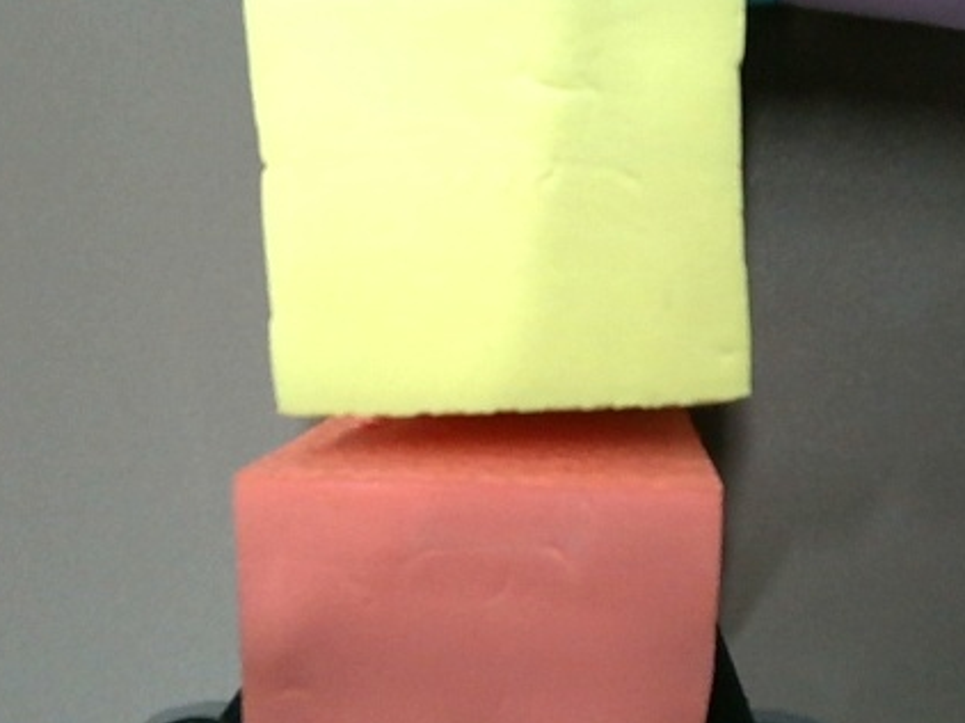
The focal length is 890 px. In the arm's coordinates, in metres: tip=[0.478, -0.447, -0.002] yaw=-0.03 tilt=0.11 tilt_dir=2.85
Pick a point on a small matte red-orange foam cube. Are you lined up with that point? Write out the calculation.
Small matte red-orange foam cube: pixel (474, 650)
Spot straight below the gripper: (504, 686)
Offset right in the picture ≈ 0.006 m (as if seen from straight overhead; perspective puts the point's pixel left of the landing spot)
Offset up in the picture ≈ 0.029 m
Picture right, in the arm's axes = (cos(yaw), sin(yaw)) = (cos(-0.03), sin(-0.03)) = (1.000, -0.030)
Picture up, in the arm's axes = (-sin(yaw), cos(yaw)) = (0.030, 1.000)
Move = offset right × picture right + offset up × picture up = 0.006 × (1.000, -0.030) + 0.029 × (0.030, 1.000) = (0.007, 0.029) m
New position = tip + move = (0.478, -0.447) + (0.007, 0.029) = (0.485, -0.418) m
Length of the move = √(0.007² + 0.029²) = 0.030 m
Lined up (within 0.02 m)? 0.030 ≥ 0.02, so no
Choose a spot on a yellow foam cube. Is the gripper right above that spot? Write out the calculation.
Yellow foam cube: pixel (506, 136)
Spot straight below the gripper: (504, 686)
Offset right in the picture ≈ 0.011 m
Offset up in the picture ≈ 0.090 m
Picture right, in the arm's axes = (cos(yaw), sin(yaw)) = (cos(-0.03), sin(-0.03)) = (1.000, -0.030)
Picture up, in the arm's axes = (-sin(yaw), cos(yaw)) = (0.030, 1.000)
Move = offset right × picture right + offset up × picture up = 0.011 × (1.000, -0.030) + 0.090 × (0.030, 1.000) = (0.014, 0.090) m
New position = tip + move = (0.478, -0.447) + (0.014, 0.090) = (0.492, -0.357) m
Length of the move = √(0.014² + 0.090²) = 0.091 m
Lined up (within 0.02 m)? 0.091 ≥ 0.02, so no
